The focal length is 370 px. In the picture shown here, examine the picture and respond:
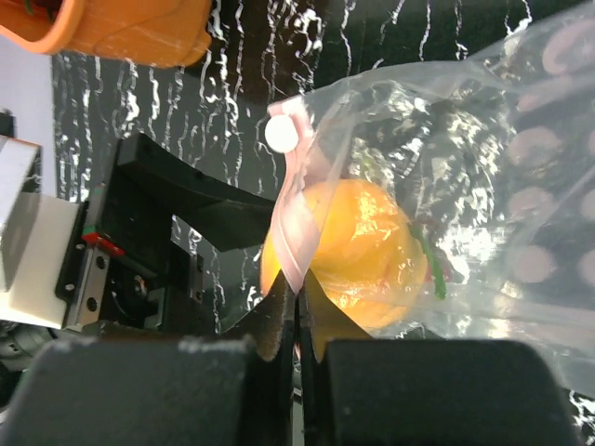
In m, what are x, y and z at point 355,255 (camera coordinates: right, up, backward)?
(0.026, -0.013, -0.174)

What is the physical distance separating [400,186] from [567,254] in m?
0.135

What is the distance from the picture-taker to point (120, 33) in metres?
0.343

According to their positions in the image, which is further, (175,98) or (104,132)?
(104,132)

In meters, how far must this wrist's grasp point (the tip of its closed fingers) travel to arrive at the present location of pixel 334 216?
0.036

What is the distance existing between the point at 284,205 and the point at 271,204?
0.061 meters

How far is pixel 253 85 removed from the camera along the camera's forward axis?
0.410 m

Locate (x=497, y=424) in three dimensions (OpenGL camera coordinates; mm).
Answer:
(16, -16, -29)

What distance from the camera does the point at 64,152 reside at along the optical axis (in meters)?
0.648

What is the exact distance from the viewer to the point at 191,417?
29 mm

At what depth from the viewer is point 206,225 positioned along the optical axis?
8.82 inches

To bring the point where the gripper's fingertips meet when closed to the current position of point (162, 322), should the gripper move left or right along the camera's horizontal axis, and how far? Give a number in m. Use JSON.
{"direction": "left", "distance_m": 0.067}

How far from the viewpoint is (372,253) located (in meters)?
0.178

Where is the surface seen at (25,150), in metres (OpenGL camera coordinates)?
(-0.095, 0.027, -0.125)

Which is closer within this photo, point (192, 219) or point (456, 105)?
point (192, 219)

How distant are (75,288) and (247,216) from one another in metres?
0.097

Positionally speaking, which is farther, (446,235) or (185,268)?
(446,235)

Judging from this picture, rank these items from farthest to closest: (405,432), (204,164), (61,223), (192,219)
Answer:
(204,164)
(192,219)
(61,223)
(405,432)

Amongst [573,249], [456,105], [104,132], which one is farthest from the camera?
[104,132]

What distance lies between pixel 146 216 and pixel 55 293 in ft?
0.186

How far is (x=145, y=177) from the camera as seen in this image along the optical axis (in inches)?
7.26

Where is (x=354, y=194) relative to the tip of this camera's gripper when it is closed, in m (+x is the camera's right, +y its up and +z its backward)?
(0.028, 0.035, -0.032)

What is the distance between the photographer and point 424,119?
0.317 meters

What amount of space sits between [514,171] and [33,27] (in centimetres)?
49.1

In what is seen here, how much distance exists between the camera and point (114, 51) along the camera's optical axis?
362 mm

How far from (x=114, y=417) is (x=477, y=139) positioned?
32.2 centimetres

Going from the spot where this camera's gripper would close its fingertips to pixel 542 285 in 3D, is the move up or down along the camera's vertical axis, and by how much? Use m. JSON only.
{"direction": "down", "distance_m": 0.026}
